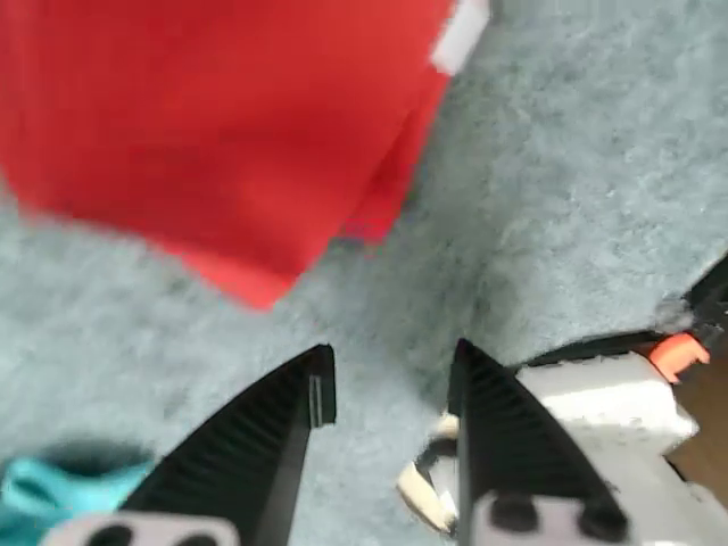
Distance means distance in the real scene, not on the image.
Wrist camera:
Distance of the spot at pixel (x=477, y=363) relative to the spot at pixel (x=440, y=203)? No need to be exact. Tell me briefly.
Answer: Looks like 5 cm.
Distance of the spot at pixel (x=302, y=520) relative to the spot at pixel (x=90, y=34)? No need to be exact. Tell me briefly.
Answer: Looks like 20 cm.
Distance of the spot at pixel (x=577, y=42) relative to the spot at pixel (x=588, y=346)? No need to be exact. Tell me briefly.
Answer: Looks like 11 cm.
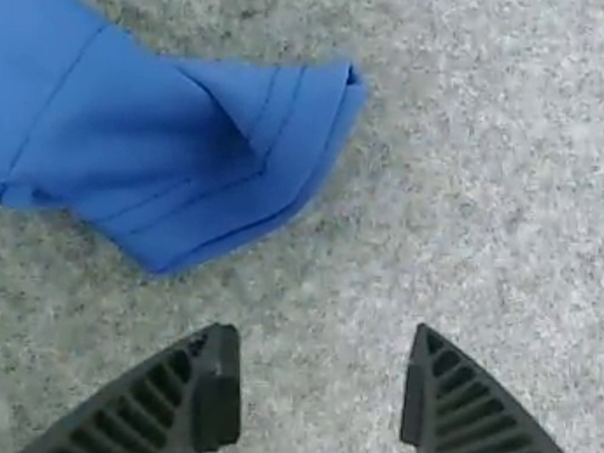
Distance of the spot at pixel (x=105, y=228) relative to the spot at pixel (x=394, y=229)? No need to be exact. Tell me briefly.
Answer: Looks like 8 cm.
Distance of the spot at pixel (x=302, y=243) relative to the spot at pixel (x=74, y=132)? No need to be exact. Tell me briefly.
Answer: Looks like 7 cm.
Distance of the spot at pixel (x=249, y=49) relative to the spot at pixel (x=156, y=291)? No need to be exact. Tell me briefly.
Answer: Looks like 7 cm.
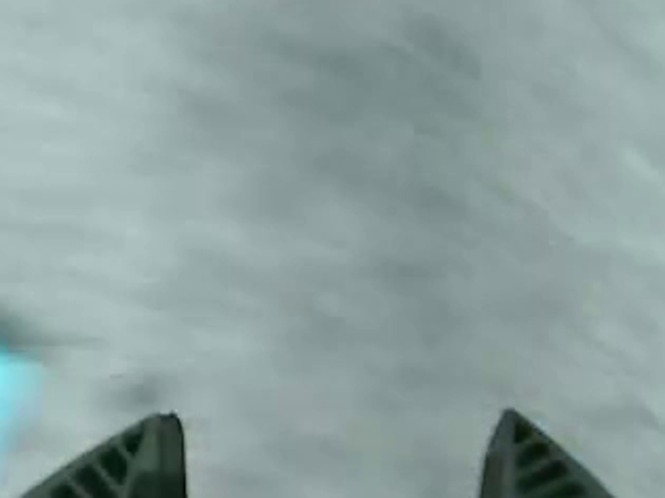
Distance of the spot at pixel (x=495, y=209) relative to the spot at pixel (x=425, y=110)? No need to be exact. Tell me briefly.
Answer: Looks like 3 cm.
Distance of the spot at pixel (x=438, y=36) relative to the spot at pixel (x=271, y=102)? No need to be exact. Tell me briefly.
Answer: Looks like 4 cm.
Distance of the spot at pixel (x=169, y=169) relative to the spot at pixel (x=495, y=349)? No need to be exact. Tell me briefly.
Answer: Looks like 9 cm.
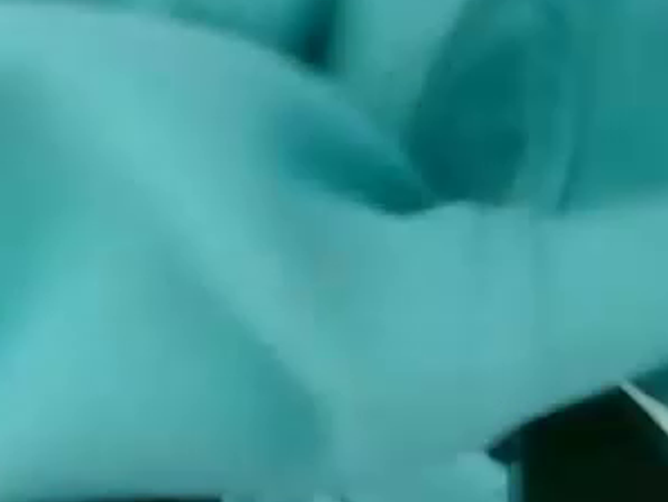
Distance of the spot at pixel (x=666, y=435) relative to the spot at pixel (x=505, y=164)? No need to be exact. Tell me briefly.
Answer: Looks like 3 cm.
Distance of the spot at pixel (x=557, y=433) relative to the spot at pixel (x=373, y=39)? No need to be exact. Tell me briefly.
Answer: Looks like 5 cm.
Distance of the spot at pixel (x=409, y=14) relative to the spot at pixel (x=622, y=386)? No need to be exact. Tell me briefly.
Answer: Looks like 5 cm.
